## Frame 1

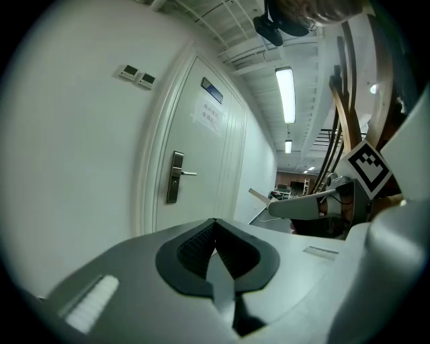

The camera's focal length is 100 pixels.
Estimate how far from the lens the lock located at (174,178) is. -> Approx. 0.59 metres.
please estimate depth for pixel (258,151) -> Approx. 1.85 metres.
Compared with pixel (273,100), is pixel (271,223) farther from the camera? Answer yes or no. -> Yes.
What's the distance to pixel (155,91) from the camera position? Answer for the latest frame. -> Approx. 0.43 metres.
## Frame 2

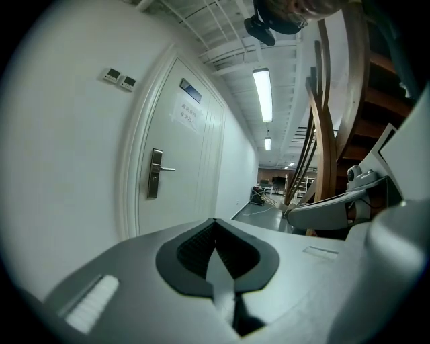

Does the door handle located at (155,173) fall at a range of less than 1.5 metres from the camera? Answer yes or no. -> Yes.
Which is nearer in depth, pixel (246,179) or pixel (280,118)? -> Pixel (280,118).
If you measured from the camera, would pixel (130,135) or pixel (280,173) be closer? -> Pixel (130,135).
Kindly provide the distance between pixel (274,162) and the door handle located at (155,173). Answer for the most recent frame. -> Approx. 3.93 metres.
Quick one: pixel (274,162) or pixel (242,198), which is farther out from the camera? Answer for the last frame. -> Pixel (274,162).
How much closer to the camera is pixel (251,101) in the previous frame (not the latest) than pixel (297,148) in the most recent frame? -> 1.50 metres.
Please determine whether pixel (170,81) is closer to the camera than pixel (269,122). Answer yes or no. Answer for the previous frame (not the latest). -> Yes.
